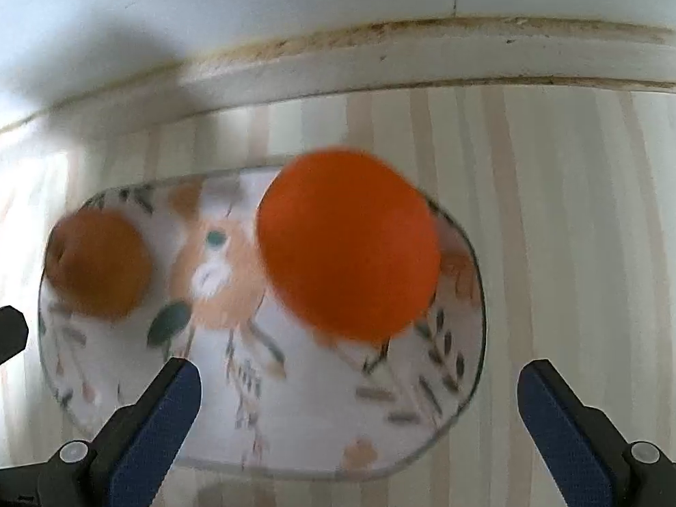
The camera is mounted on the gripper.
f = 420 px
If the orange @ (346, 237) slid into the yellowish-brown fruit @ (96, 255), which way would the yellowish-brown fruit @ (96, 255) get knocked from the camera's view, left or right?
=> Left
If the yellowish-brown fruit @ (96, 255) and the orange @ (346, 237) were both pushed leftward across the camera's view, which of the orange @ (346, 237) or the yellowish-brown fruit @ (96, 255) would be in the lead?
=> The yellowish-brown fruit
